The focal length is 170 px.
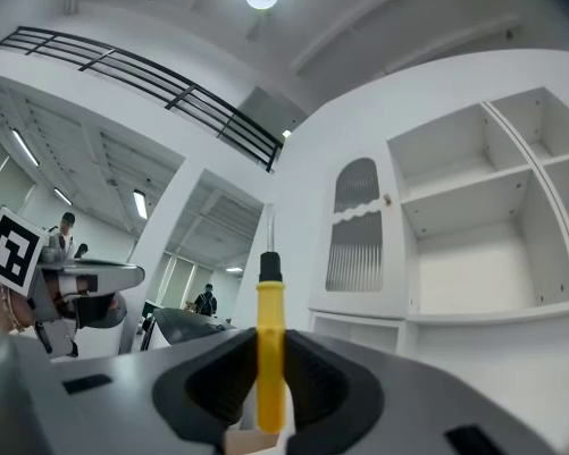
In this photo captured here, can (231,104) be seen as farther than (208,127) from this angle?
Yes

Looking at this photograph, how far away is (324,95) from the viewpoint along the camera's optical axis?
379.4 centimetres

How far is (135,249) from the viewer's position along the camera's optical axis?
105.6cm

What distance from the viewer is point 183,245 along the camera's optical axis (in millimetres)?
4609

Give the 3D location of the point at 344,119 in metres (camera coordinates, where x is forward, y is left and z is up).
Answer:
(1.430, -0.556, 1.001)

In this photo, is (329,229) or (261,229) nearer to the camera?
(329,229)

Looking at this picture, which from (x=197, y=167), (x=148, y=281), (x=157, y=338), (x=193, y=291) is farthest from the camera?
(x=193, y=291)

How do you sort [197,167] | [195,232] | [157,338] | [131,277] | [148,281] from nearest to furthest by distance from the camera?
[131,277]
[157,338]
[148,281]
[197,167]
[195,232]

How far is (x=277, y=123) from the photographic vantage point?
3856 millimetres

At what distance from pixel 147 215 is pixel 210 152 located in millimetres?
2139

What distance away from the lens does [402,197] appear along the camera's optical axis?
1.602 feet

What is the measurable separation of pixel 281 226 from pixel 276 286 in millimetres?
1308

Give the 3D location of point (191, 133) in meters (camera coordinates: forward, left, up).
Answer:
(1.571, 0.964, 1.017)

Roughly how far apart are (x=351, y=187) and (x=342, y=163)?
17.3 cm

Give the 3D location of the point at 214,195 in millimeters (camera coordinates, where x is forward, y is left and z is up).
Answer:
(2064, 884, 414)

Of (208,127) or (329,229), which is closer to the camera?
(329,229)

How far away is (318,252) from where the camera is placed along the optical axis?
600 mm

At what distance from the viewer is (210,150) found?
1678 millimetres

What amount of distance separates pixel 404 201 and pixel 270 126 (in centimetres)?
429.8

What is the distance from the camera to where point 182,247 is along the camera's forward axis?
15.616ft

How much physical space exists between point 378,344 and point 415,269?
0.997ft

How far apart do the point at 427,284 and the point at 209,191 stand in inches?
94.62

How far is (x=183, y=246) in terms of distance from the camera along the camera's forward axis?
185.32 inches
